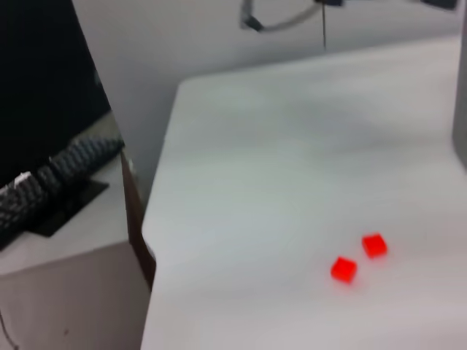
Query: How wide is one of the red blocks where the fingers would close on it? I need it in metres. Return JSON.
Result: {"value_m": 0.018}
Query: which one closer to camera, the red blocks or the keyboard? Return JSON.
Result: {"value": "red blocks"}
